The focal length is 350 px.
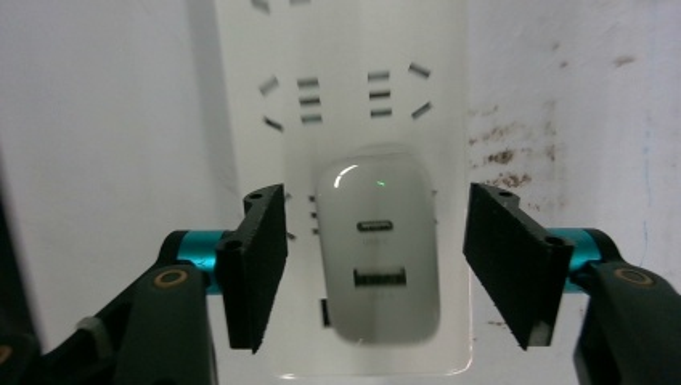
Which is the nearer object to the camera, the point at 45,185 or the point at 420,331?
the point at 420,331

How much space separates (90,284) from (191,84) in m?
0.12

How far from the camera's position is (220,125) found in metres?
0.16

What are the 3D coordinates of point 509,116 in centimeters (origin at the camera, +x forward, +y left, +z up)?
(14.9, -7.3, 3.2)

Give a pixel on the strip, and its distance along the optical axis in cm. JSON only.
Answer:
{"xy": [346, 97], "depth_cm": 12.5}

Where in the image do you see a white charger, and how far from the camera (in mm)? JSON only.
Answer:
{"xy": [381, 247], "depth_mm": 123}

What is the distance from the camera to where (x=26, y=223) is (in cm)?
17.6

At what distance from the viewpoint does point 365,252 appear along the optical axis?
12.4cm

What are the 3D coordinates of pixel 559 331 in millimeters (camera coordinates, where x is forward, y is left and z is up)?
(163, -103, -66)

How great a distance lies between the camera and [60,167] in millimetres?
169

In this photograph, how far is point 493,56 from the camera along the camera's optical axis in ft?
0.48

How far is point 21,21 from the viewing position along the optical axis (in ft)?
0.52

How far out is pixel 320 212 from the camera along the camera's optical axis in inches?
4.59

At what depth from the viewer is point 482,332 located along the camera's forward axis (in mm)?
166

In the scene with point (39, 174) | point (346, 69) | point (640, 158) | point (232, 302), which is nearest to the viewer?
point (232, 302)

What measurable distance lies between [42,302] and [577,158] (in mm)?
271

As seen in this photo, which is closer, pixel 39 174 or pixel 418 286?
pixel 418 286

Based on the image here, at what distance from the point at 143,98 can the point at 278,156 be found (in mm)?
79

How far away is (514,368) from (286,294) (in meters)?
0.12
